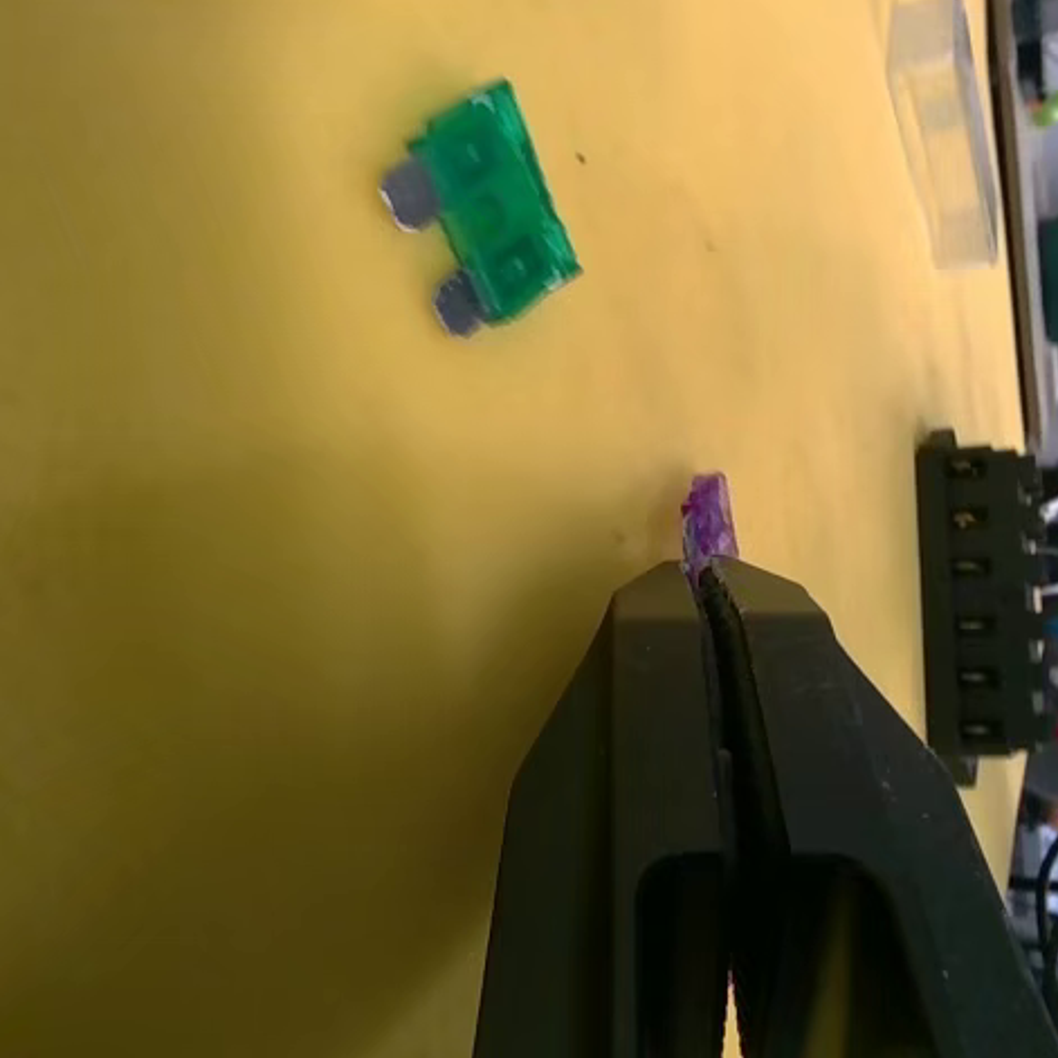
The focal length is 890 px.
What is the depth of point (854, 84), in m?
0.22
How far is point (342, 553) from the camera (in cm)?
6.7
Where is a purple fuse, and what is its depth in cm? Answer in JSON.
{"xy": [706, 524], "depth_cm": 11.2}
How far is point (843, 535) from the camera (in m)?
0.18
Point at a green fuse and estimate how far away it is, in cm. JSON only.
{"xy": [481, 207], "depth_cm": 8.0}
